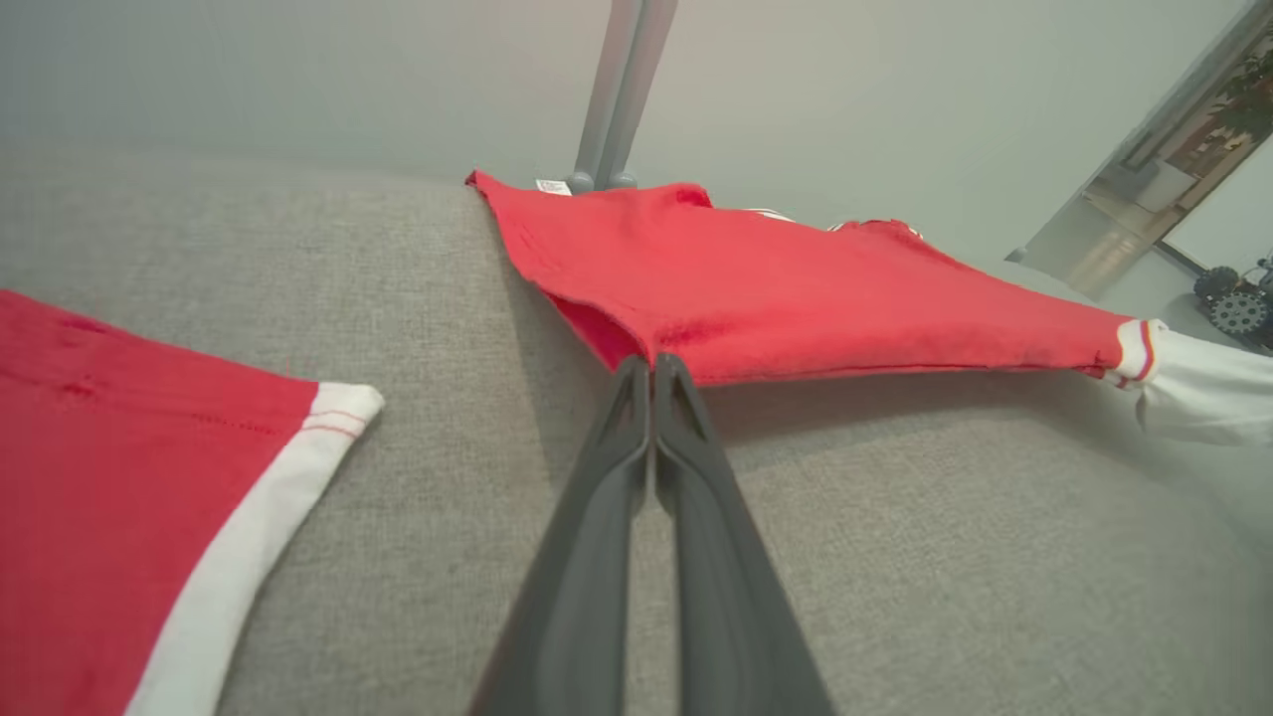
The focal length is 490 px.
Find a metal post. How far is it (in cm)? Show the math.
Pixel: (622, 90)
Edge pixels: (593, 88), (645, 101)
Apparent size = sqrt((645 - 593)^2 + (101 - 88)^2) = 54 px
True size: about 6.6 cm
Distance = focal length * true size / apparent size = 490 * 6.6 / 54 = 59.9 cm
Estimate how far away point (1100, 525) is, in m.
0.224
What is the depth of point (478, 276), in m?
0.218
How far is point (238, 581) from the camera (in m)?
0.106
